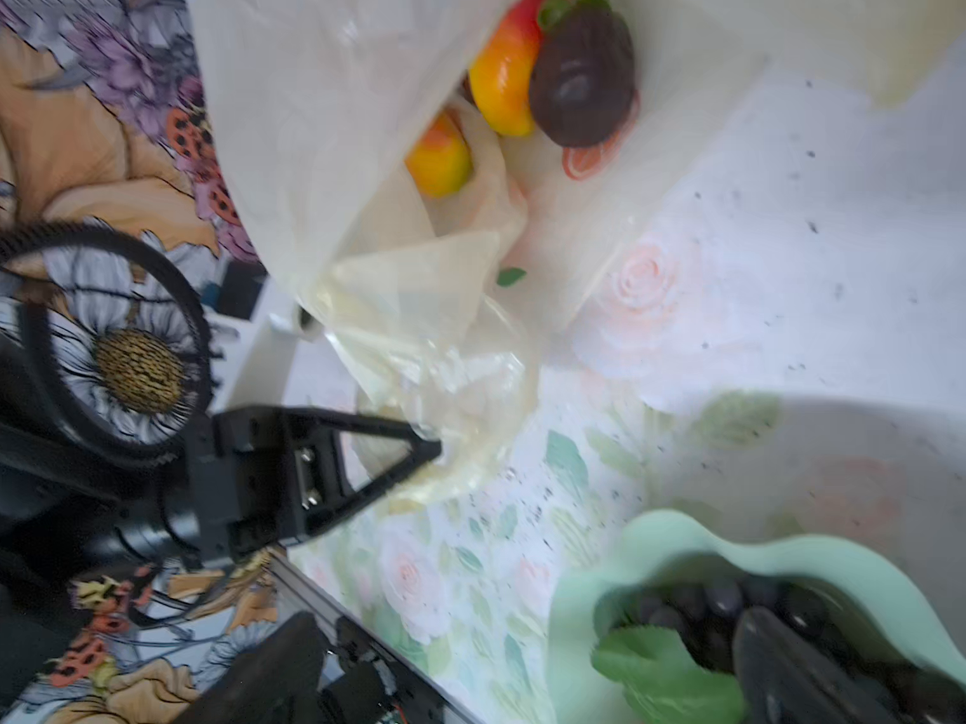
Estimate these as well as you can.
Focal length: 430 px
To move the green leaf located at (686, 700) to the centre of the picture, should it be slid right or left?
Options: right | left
left
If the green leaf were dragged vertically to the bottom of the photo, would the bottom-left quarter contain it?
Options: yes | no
no
